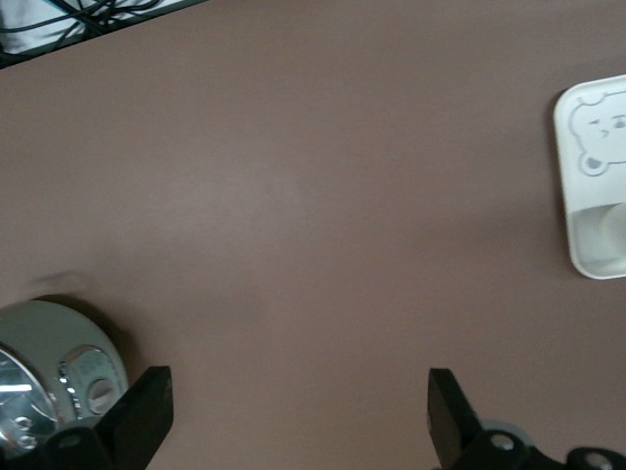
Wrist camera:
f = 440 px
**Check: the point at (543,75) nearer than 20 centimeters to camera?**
no

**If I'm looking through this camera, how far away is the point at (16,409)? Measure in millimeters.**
579 millimeters

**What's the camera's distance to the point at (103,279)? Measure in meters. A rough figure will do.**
0.62 meters

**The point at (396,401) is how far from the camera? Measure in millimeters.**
561 millimeters

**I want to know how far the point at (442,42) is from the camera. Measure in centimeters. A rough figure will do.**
49 centimeters

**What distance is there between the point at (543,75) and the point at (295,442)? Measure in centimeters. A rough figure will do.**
55 centimeters

